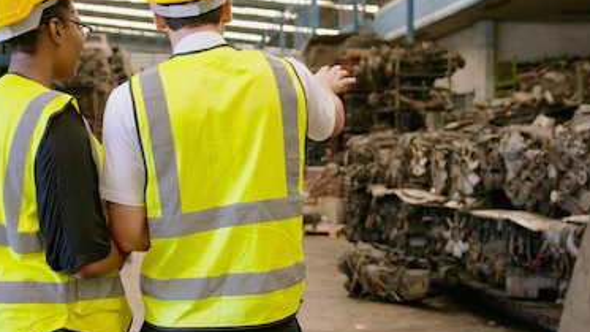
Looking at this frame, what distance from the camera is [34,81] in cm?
156

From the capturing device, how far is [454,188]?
19.5 feet

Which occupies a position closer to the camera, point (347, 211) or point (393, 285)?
point (393, 285)

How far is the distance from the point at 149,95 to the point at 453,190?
4852 millimetres

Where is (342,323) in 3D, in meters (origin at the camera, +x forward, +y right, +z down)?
(5.48, 0.36, 1.21)

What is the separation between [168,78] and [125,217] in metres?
0.31

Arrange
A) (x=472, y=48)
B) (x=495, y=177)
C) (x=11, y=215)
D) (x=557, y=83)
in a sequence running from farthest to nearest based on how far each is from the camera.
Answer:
(x=472, y=48) → (x=557, y=83) → (x=495, y=177) → (x=11, y=215)

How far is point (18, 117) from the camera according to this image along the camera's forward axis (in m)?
1.44

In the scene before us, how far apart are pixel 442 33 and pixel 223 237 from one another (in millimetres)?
15818

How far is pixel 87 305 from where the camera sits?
1453 mm

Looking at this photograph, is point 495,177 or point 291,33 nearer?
point 495,177

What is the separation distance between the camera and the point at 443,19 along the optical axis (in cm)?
1460

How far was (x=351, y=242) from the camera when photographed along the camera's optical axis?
9.30 m

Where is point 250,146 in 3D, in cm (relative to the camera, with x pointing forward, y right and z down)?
(148, -9, -4)

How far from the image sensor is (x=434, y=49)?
10.6 meters

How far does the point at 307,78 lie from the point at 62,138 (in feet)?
1.88

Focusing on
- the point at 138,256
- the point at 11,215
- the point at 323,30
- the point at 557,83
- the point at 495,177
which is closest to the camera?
the point at 11,215

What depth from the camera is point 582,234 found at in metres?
4.22

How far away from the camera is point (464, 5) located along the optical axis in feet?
43.5

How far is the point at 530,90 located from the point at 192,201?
1085cm

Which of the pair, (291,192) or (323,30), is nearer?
(291,192)

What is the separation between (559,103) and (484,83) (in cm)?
528

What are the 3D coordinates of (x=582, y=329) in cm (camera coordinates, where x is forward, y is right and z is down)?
(363, 140, 80)
